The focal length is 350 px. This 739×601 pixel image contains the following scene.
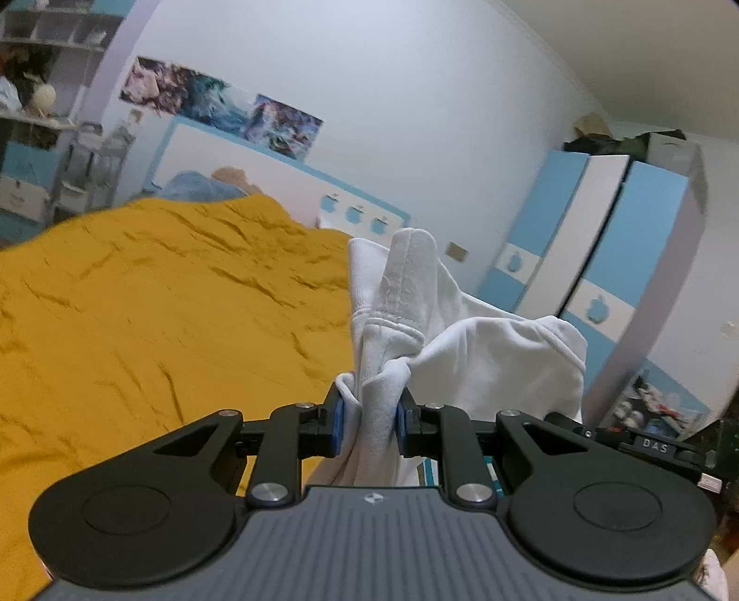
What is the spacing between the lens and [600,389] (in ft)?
5.100

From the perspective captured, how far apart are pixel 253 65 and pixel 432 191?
4.580ft

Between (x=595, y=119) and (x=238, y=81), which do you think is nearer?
(x=238, y=81)

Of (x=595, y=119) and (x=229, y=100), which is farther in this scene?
(x=595, y=119)

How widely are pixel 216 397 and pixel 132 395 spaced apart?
151mm

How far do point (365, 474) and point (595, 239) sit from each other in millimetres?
2146

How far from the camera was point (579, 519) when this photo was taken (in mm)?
46

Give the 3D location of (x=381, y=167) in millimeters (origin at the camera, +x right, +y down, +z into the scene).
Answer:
(76, -823, 2060)

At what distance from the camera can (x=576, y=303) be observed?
5.817 ft

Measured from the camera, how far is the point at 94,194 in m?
1.327

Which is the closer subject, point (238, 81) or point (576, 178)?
point (238, 81)

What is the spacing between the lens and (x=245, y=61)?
1.588 metres

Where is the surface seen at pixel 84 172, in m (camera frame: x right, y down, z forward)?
(-1.497, -0.687, 1.294)

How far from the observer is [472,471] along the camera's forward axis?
68 mm

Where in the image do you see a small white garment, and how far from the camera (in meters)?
(488, 350), 0.191 meters

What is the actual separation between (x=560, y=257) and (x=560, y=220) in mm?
279

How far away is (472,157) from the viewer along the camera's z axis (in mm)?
2185

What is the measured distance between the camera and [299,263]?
1.471 meters

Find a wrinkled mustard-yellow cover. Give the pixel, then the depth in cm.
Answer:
(137,314), 62.0 cm
